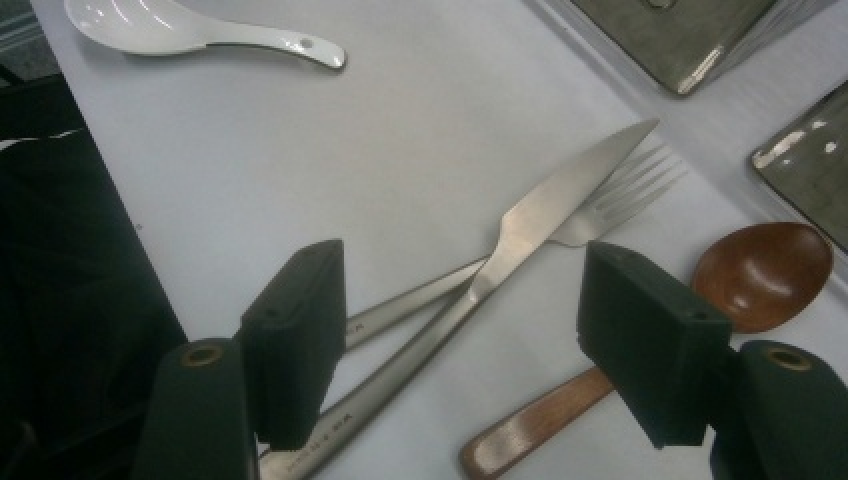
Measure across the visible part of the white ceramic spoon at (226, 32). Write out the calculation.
Real size ≈ 12.5 cm
Opposite edges: (71, 21), (328, 40)
Size in the image = √((328 − 71)² + (40 − 21)²) = 258 px
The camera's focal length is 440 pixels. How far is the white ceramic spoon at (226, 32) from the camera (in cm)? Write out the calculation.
Distance from the camera = focal length × real size / size in the image = 440 × 12.5 / 258 = 21.3 cm
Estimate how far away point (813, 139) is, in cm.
18.9
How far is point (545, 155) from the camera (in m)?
0.217
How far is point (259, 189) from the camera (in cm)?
20.2
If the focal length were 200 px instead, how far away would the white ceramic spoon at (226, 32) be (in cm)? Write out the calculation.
Distance from the camera = focal length × real size / size in the image = 200 × 12.5 / 258 = 9.7 cm
